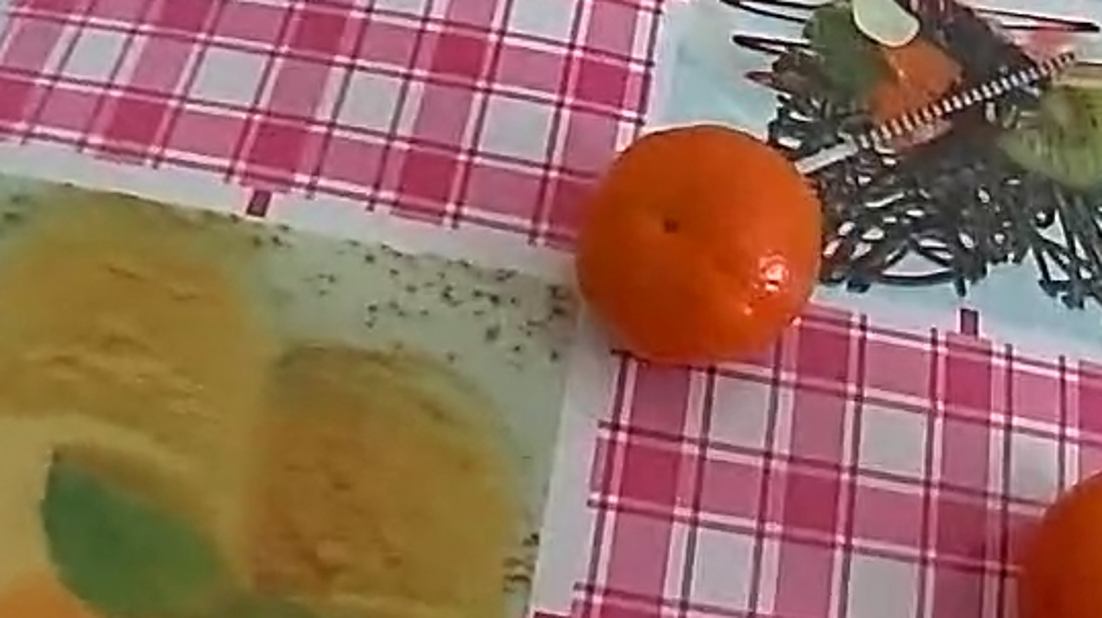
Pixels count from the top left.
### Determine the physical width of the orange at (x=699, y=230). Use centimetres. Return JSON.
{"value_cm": 3.6}

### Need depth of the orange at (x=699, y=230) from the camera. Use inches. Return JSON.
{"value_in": 7.2}

